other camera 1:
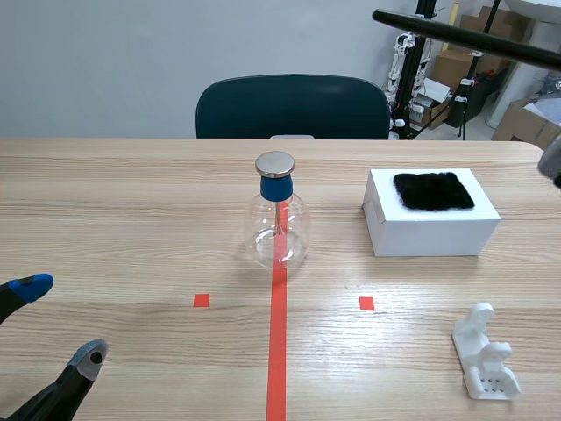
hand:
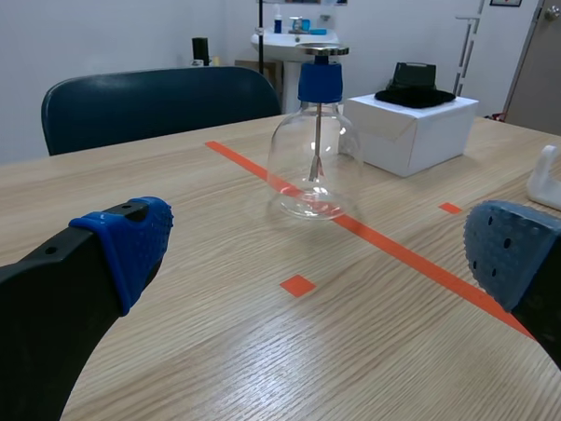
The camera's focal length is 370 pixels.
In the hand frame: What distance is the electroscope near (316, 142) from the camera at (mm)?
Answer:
331 mm
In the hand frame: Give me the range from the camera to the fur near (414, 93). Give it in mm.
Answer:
500 mm
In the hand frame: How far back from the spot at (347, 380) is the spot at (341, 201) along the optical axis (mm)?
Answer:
142 mm
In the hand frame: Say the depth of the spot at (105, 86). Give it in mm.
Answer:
596 mm
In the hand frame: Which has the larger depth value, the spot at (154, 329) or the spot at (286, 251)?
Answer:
The spot at (286, 251)
